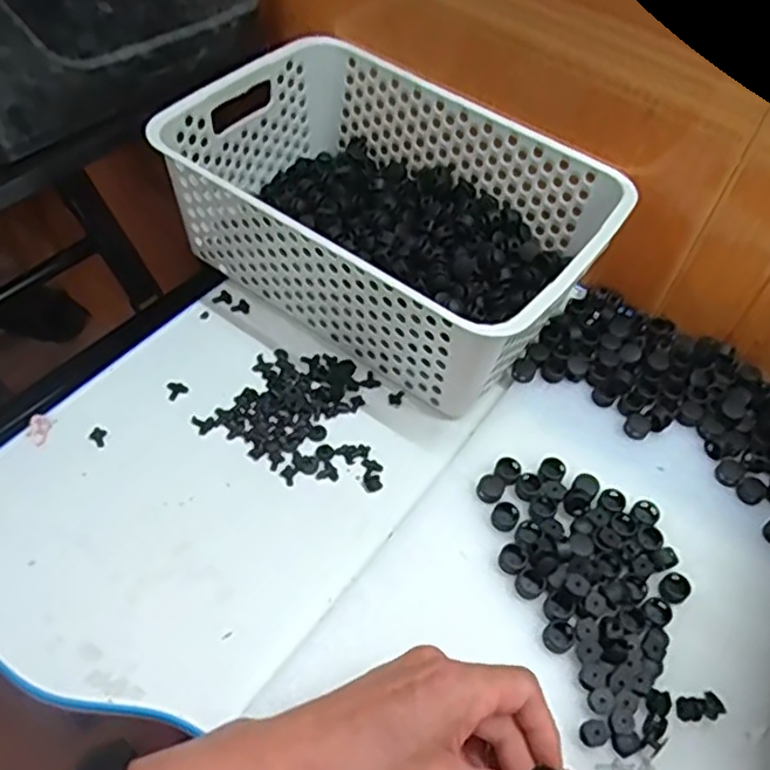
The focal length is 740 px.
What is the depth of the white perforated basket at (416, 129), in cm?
56.7
